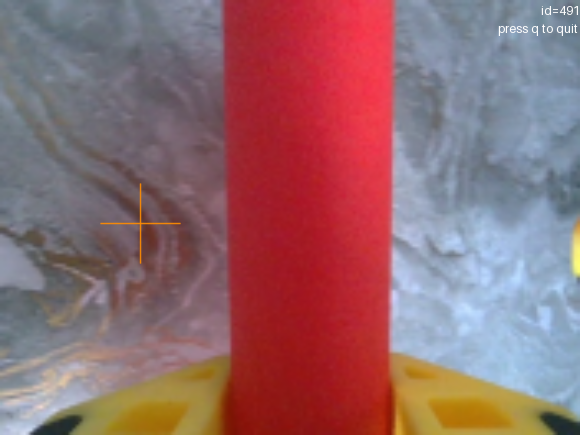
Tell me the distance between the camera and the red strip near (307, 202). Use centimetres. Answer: The camera depth at the red strip near (307, 202) is 5.9 centimeters.
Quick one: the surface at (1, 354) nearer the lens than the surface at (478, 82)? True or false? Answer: True.
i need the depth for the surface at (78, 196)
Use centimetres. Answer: The surface at (78, 196) appears at a camera distance of 12.0 centimeters.
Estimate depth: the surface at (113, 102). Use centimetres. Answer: From the lens, the surface at (113, 102) is about 12.3 centimeters away.
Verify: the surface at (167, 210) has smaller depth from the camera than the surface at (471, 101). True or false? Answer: True.
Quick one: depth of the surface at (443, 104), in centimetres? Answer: From the lens, the surface at (443, 104) is about 21.5 centimeters away.
